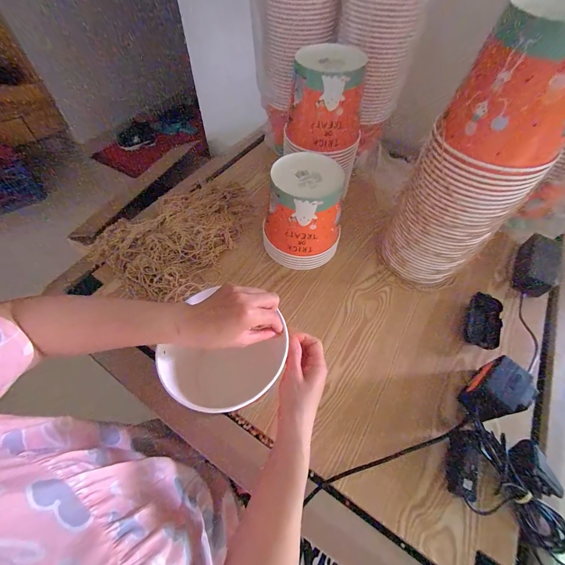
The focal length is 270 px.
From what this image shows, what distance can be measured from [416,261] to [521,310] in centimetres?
22.8

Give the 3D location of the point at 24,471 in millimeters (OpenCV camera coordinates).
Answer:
(-232, 170, 246)

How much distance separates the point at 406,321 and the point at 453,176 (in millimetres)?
259

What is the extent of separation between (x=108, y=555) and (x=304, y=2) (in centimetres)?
91.4

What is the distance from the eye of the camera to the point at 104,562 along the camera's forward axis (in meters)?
0.228

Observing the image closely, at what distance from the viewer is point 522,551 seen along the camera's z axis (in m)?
0.343

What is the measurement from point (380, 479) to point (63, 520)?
1.176 ft

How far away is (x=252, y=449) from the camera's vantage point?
15.99 inches

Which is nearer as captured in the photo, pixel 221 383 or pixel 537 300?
pixel 221 383

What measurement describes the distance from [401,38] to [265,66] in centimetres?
34.5

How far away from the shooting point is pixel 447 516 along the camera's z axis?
36.0 centimetres

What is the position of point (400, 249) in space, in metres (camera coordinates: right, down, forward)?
(0.230, -0.064, 0.534)

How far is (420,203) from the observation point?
443 millimetres

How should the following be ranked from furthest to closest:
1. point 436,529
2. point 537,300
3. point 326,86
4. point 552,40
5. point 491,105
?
1. point 537,300
2. point 326,86
3. point 436,529
4. point 491,105
5. point 552,40

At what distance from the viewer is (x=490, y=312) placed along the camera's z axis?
50.4 cm

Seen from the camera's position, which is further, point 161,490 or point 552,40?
point 161,490

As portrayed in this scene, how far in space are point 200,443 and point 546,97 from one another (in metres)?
0.614

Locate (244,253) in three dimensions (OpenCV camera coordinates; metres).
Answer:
(-0.081, -0.063, 0.586)

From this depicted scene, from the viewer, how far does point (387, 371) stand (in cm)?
46.5

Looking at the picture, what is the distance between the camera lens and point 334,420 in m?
0.422

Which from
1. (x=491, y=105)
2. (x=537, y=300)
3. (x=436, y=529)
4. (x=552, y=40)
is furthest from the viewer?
(x=537, y=300)

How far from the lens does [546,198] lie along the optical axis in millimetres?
544

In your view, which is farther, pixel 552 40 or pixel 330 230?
pixel 330 230
